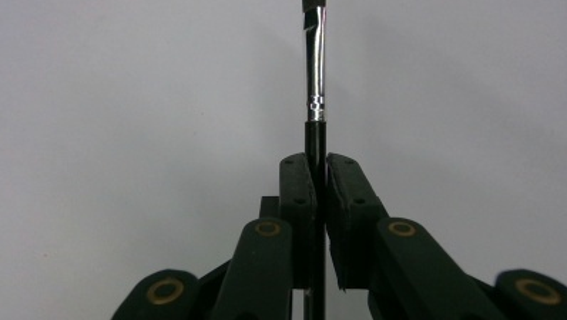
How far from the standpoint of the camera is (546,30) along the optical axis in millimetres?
150

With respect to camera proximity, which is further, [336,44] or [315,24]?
[336,44]

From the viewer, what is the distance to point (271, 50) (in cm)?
15.2

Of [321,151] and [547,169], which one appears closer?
[321,151]

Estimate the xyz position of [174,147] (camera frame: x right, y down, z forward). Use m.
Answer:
(-0.051, -0.006, 0.146)

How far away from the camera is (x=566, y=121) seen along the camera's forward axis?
142 millimetres

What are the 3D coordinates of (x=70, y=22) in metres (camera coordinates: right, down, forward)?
(-0.108, -0.070, 0.157)

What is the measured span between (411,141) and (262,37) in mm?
88

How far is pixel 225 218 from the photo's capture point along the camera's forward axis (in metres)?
0.14

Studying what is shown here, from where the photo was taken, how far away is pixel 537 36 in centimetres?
14.9

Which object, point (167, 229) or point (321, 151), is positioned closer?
point (321, 151)

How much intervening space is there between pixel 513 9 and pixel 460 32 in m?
0.03

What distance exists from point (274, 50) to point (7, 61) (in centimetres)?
13.2

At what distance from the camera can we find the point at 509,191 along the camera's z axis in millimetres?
138

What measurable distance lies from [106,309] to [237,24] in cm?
14.5

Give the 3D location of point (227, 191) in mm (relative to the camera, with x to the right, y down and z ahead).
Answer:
(-26, 14, 142)

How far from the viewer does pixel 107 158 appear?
5.75 inches

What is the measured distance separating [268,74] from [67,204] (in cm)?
11.1

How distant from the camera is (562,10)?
0.15m

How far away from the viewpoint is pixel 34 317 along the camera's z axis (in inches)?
5.36

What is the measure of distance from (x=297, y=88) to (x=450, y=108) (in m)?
0.07
